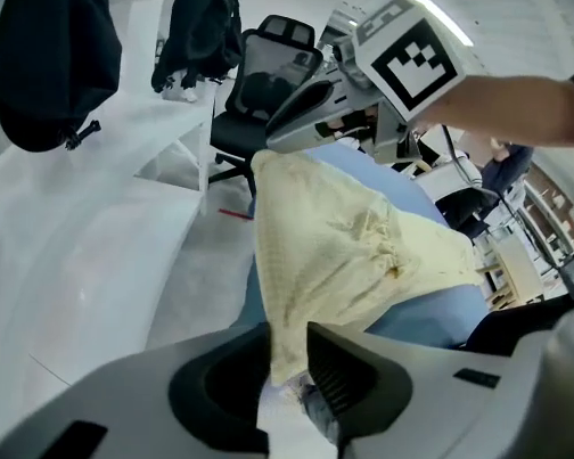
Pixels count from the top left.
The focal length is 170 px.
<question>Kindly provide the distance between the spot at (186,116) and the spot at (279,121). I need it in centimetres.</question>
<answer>44.4</answer>
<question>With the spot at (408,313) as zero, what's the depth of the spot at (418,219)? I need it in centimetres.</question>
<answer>16.5</answer>
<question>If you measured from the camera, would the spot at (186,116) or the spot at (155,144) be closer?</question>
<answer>spot at (155,144)</answer>
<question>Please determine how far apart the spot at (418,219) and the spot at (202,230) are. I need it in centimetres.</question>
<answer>96.9</answer>
